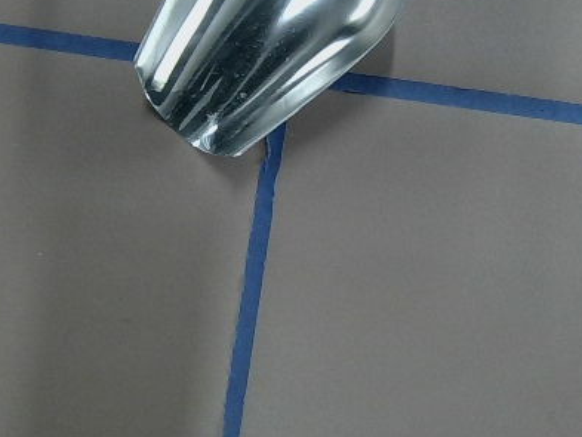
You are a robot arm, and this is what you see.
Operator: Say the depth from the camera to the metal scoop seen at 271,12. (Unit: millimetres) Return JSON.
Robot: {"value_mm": 325}
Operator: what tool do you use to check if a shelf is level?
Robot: a spirit level
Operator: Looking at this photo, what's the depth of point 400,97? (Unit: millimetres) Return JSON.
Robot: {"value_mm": 347}
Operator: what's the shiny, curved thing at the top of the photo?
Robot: it looks like a metal scoop.
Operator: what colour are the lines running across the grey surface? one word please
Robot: blue
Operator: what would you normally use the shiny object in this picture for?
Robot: it's normally for picking up and pouring loose stuff like flour, grain or ice.
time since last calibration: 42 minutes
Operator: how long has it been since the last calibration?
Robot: it's been 42 minutes since the last calibration.
